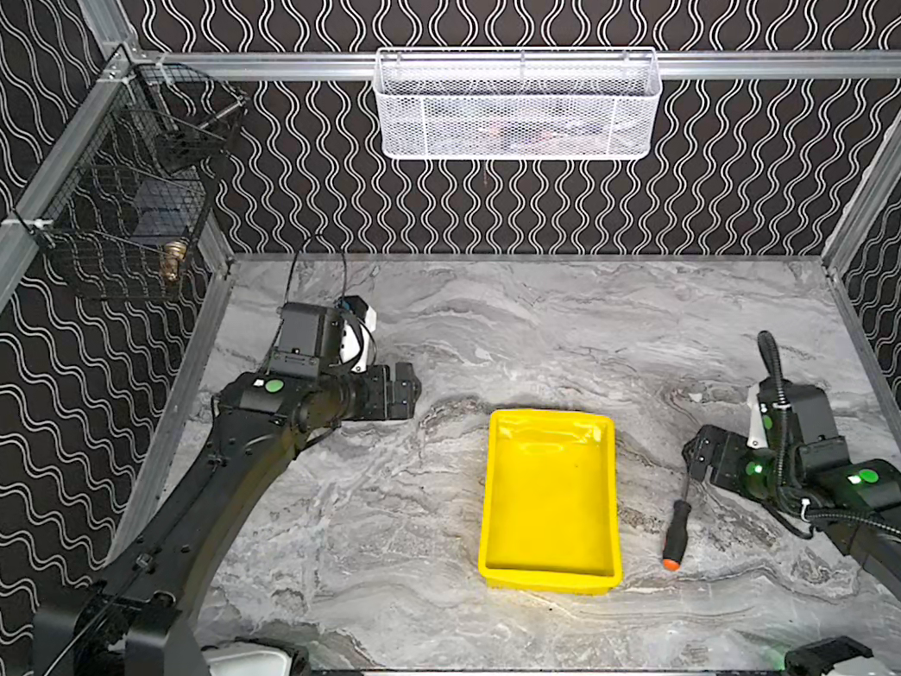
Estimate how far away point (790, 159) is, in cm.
110.3
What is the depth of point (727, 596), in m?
0.850
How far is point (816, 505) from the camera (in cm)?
57.3
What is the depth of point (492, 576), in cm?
80.2
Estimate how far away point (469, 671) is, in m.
0.793
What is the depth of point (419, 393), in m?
0.812
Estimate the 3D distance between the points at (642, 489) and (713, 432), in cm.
22.1
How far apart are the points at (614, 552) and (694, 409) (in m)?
0.313
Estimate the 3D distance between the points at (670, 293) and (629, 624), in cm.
58.3
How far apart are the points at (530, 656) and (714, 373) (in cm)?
53.6
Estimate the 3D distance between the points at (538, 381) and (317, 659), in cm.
50.9
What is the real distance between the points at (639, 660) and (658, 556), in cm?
13.5
